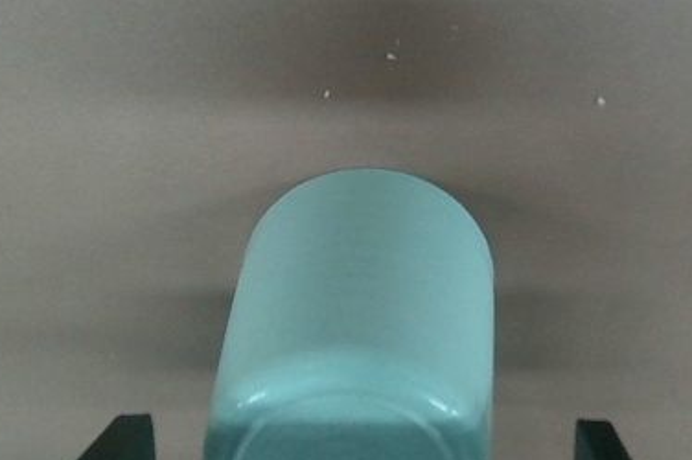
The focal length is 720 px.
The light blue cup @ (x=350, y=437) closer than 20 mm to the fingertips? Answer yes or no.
No.

